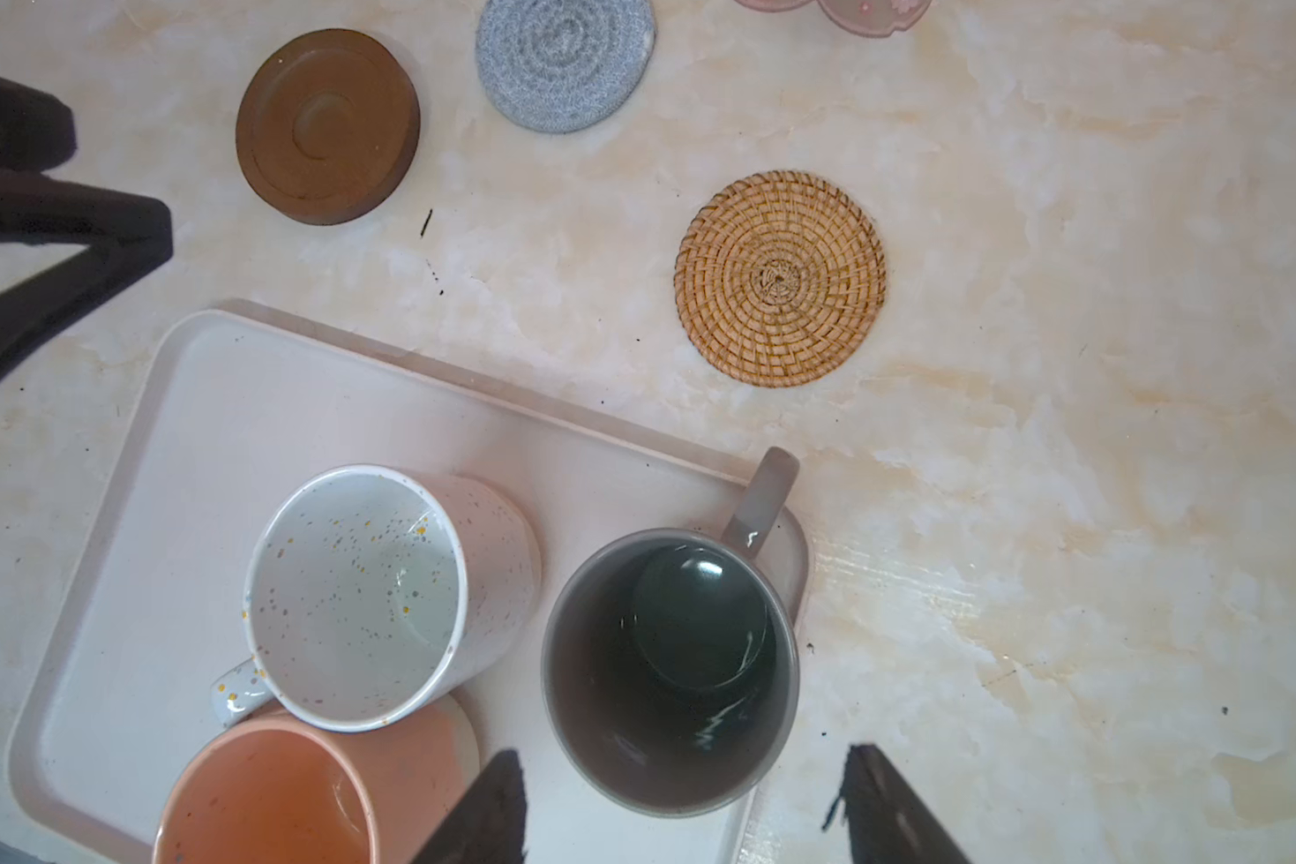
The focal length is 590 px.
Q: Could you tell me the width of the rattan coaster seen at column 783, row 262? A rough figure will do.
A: I'd estimate 11 centimetres.
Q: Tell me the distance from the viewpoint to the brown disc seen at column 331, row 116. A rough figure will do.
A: About 35 centimetres.
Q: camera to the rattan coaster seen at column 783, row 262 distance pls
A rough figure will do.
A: Approximately 31 centimetres.
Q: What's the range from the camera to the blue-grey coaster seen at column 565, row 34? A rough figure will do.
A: Its depth is about 34 centimetres.
